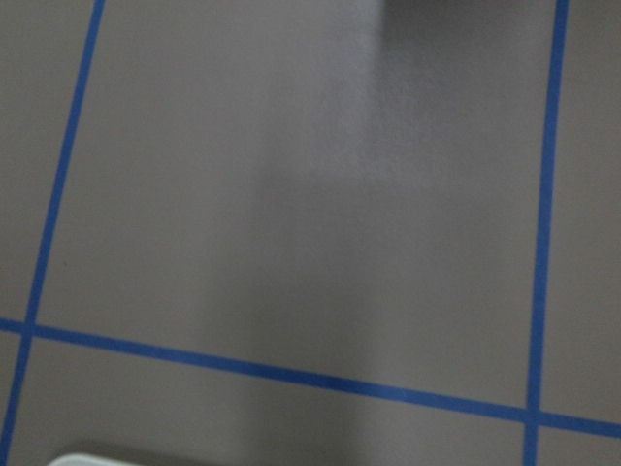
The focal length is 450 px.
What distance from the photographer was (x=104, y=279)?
1.212ft

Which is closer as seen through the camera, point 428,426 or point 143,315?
point 428,426

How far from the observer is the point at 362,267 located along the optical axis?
0.354m

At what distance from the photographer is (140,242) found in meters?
0.371

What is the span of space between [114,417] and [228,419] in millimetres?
92

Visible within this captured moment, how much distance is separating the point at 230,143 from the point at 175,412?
0.221m

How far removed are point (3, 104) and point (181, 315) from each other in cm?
25.0

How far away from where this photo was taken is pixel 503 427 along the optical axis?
33.2 centimetres

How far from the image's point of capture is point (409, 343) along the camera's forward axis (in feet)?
1.130

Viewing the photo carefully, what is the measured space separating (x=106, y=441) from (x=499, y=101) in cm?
41.5

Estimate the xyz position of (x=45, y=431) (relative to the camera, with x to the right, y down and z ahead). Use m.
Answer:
(-0.213, 0.161, 0.357)

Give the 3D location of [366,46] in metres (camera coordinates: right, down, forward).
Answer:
(0.047, -0.156, 0.377)

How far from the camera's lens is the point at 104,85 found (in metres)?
0.391

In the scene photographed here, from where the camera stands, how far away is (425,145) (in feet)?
1.189

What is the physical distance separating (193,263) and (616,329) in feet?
1.081

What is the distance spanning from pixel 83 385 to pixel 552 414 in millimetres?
363

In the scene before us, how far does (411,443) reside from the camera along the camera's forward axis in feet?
1.099

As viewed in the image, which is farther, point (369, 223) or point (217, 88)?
point (217, 88)

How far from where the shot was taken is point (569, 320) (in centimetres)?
33.7

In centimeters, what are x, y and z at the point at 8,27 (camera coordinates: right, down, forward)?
(-27.6, -18.6, 40.6)
